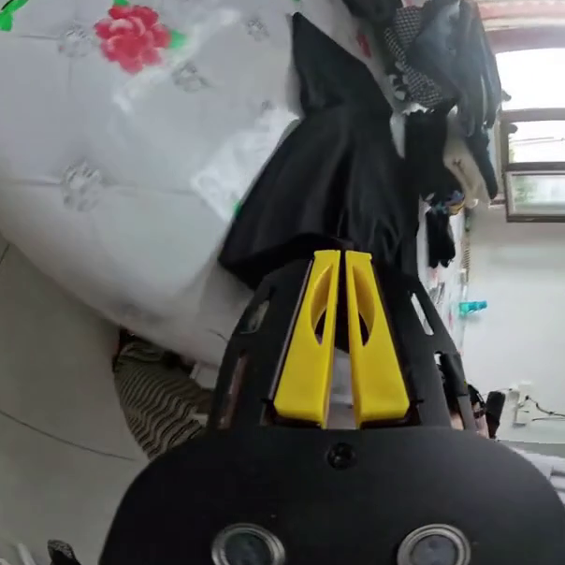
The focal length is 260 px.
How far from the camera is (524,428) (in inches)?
47.19

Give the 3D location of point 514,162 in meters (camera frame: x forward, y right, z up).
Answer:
(1.579, 2.060, 1.072)

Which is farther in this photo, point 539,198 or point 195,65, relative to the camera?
point 539,198

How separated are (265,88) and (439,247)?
2.889 feet

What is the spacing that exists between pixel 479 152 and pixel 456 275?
127.7 cm

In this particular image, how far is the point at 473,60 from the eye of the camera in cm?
34.8

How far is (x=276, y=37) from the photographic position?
0.890 ft

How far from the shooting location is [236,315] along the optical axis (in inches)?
11.10

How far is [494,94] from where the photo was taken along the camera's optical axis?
0.424 m

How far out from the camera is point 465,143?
584 mm

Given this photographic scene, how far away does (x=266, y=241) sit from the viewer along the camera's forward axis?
0.291 metres

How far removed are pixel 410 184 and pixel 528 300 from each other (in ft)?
6.040

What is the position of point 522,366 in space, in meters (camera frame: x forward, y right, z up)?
(1.392, 1.751, -0.715)

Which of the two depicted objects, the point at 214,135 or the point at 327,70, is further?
the point at 327,70

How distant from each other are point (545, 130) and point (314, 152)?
245.4cm

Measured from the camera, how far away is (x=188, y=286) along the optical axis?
0.242m

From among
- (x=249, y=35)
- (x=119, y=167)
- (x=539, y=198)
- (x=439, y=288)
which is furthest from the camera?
(x=539, y=198)

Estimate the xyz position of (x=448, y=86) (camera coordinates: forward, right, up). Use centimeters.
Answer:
(43.4, 37.9, 47.7)

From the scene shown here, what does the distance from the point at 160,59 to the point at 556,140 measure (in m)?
2.752

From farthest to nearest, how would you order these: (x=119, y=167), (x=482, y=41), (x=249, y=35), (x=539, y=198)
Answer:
1. (x=539, y=198)
2. (x=482, y=41)
3. (x=249, y=35)
4. (x=119, y=167)

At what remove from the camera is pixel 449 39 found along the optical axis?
0.343 m

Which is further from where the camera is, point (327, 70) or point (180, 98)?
point (327, 70)

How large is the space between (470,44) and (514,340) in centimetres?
209.3
